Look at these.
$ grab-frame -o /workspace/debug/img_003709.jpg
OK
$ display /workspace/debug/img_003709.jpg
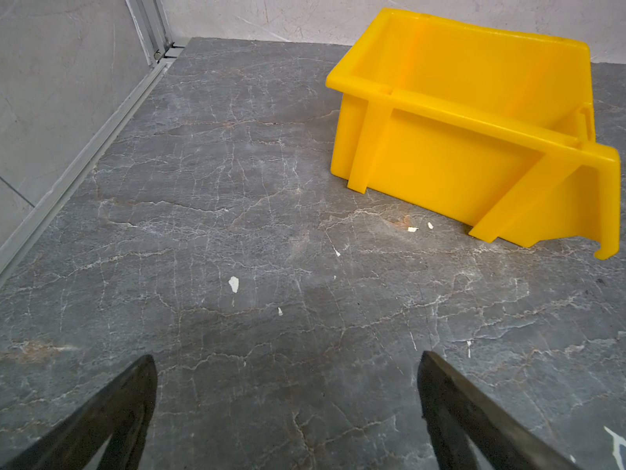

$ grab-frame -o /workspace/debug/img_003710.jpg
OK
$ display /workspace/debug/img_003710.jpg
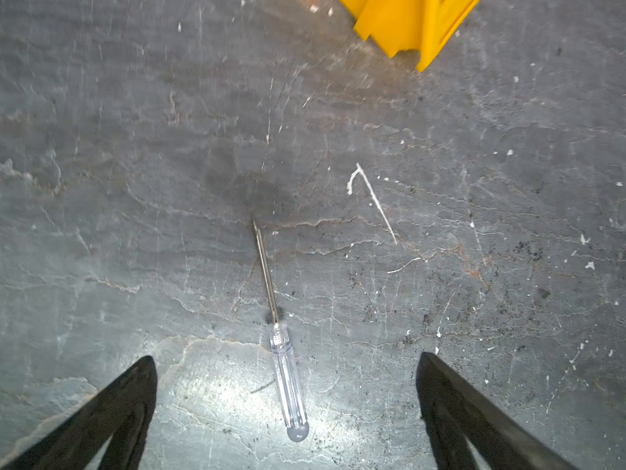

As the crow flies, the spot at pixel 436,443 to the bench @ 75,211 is 23 cm.
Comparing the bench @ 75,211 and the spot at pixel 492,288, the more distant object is the spot at pixel 492,288.
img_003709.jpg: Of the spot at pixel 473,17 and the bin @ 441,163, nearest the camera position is the bin @ 441,163.
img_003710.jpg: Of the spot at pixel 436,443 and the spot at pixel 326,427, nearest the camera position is the spot at pixel 436,443.
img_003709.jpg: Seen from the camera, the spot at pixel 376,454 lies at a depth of 13 cm.
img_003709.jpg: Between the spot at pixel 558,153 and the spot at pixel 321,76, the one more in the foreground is the spot at pixel 558,153.
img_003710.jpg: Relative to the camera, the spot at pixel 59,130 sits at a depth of 16 cm.
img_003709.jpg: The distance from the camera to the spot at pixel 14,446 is 11 cm.
